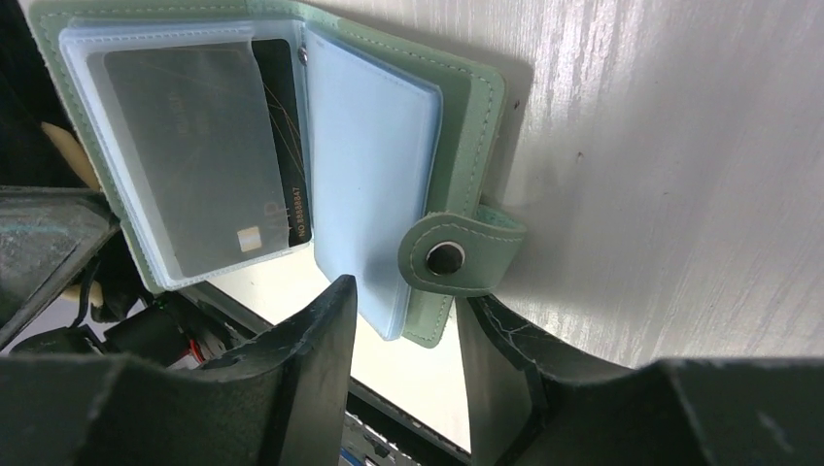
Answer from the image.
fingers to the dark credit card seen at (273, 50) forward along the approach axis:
5.2 centimetres
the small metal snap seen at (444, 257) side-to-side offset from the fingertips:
Right 1.0 centimetres
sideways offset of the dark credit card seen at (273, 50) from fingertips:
Left 4.3 centimetres
